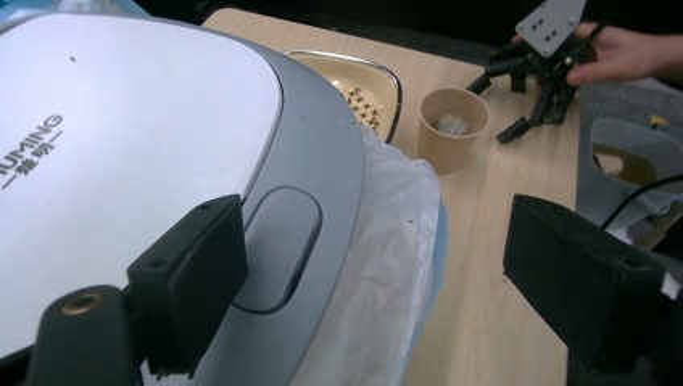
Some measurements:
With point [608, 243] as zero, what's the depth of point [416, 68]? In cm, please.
Around 45.5 centimeters deeper.
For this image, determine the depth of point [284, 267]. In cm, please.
Approximately 10.7 centimeters.
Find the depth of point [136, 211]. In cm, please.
11.2 centimeters or so.
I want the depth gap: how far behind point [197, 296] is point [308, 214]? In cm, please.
It's 5.0 centimeters deeper.
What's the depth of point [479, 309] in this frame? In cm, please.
I'd say 34.0 centimeters.
